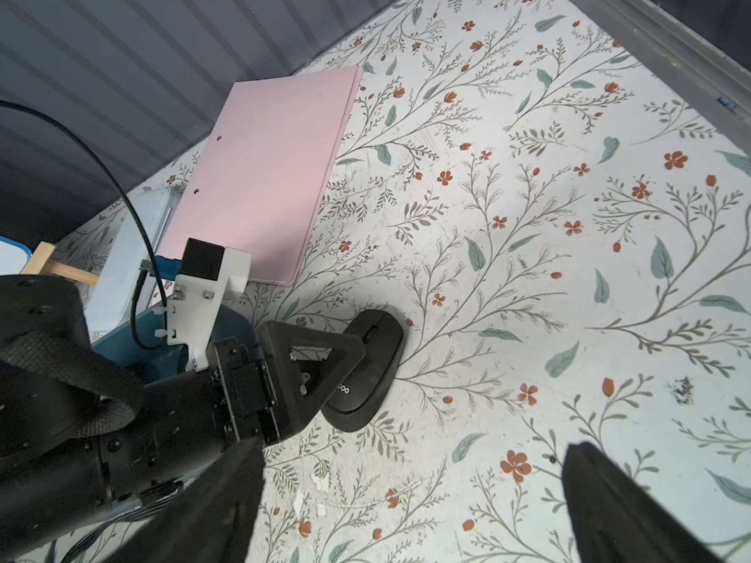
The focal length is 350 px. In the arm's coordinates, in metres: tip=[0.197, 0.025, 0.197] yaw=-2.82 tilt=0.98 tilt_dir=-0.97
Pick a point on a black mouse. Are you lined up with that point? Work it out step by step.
Black mouse: at (353, 404)
Going straight down, the gripper lands at: (518, 453)
Offset right in the picture ≈ -0.120 m
Offset up in the picture ≈ 0.032 m
Picture right, in the arm's axes = (cos(yaw), sin(yaw)) = (cos(-2.82), sin(-2.82)) = (-0.949, -0.316)
Picture up, in the arm's axes = (-sin(yaw), cos(yaw)) = (0.316, -0.949)
Move = offset right × picture right + offset up × picture up = -0.120 × (-0.949, -0.316) + 0.032 × (0.316, -0.949) = (0.124, 0.008) m
New position = tip + move = (0.197, 0.025) + (0.124, 0.008) = (0.321, 0.033) m
Length of the move = √(0.124² + 0.008²) = 0.124 m
Lined up (within 0.02 m)? 0.124 ≥ 0.02, so no
